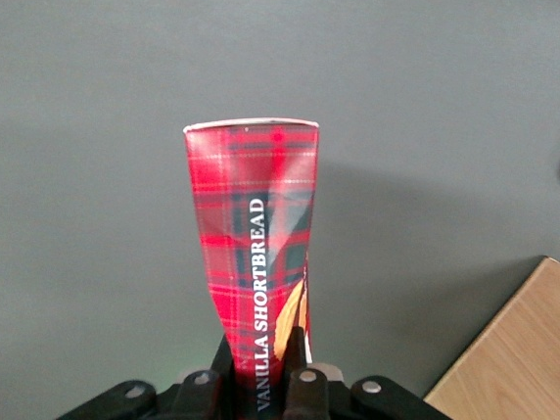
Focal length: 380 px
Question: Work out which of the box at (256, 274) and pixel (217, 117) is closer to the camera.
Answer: the box at (256, 274)

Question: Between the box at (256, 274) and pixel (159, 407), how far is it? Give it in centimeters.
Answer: 4.9 cm

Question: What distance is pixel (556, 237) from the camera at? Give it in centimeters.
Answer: 54.7 cm

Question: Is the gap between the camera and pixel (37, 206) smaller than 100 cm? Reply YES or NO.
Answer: YES

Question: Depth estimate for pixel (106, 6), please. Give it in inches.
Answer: 18.2 in

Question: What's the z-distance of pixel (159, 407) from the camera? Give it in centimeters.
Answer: 10.9 cm

